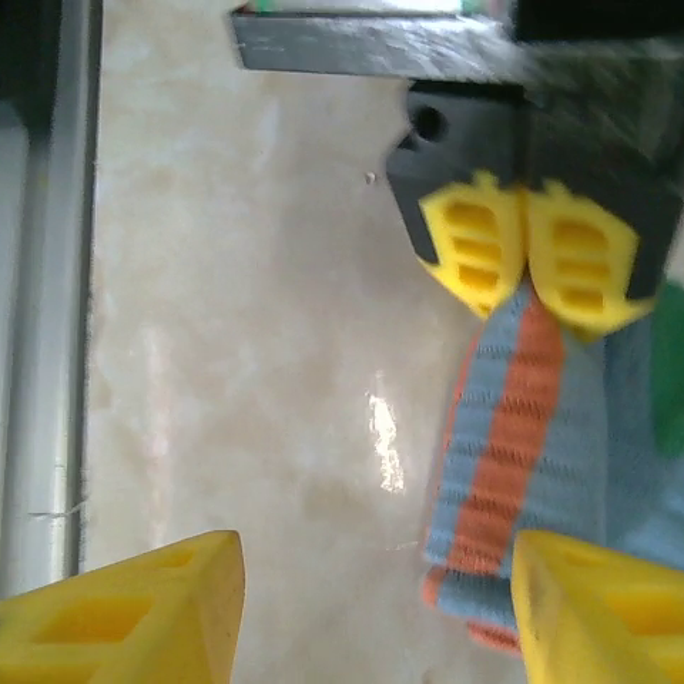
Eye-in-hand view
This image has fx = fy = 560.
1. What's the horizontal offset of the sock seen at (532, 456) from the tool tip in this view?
3.2 cm to the right
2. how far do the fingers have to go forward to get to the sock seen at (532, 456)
2.7 cm
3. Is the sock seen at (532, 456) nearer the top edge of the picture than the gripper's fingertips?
yes
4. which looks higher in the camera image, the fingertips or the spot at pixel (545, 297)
the spot at pixel (545, 297)
